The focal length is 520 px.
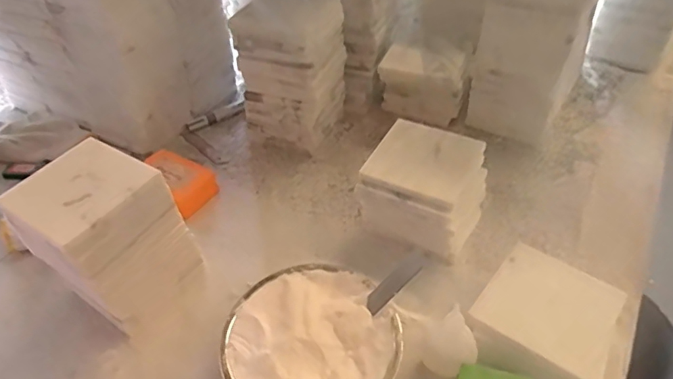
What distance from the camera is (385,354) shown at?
43.1 cm

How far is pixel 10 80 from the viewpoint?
0.795 m

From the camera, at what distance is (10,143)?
0.705 m

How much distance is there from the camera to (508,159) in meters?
0.665

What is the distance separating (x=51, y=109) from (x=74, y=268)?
0.436m

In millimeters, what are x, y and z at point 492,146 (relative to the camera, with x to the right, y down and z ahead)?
(205, -57, 686)

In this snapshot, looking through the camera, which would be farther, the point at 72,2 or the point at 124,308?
the point at 72,2

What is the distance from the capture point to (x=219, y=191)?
643 millimetres

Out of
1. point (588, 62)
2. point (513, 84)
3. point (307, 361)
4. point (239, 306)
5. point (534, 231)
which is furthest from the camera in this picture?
point (588, 62)

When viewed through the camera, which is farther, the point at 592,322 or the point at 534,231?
the point at 534,231

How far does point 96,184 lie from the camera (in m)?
0.448

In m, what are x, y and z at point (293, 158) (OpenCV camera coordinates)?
(-0.057, -0.042, 0.685)

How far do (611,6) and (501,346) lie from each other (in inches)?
22.59

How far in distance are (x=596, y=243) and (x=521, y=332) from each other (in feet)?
0.626

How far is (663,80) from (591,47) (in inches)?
4.44

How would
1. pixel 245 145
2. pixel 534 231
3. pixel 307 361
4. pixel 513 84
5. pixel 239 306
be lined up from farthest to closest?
1. pixel 245 145
2. pixel 513 84
3. pixel 534 231
4. pixel 239 306
5. pixel 307 361

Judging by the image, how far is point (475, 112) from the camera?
0.695 metres

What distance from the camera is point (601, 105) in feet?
2.426

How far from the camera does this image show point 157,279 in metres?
0.501

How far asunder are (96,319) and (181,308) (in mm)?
84

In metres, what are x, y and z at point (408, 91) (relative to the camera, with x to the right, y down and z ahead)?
(0.097, -0.133, 0.697)

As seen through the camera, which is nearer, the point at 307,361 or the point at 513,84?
the point at 307,361

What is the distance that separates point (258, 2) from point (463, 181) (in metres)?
0.332
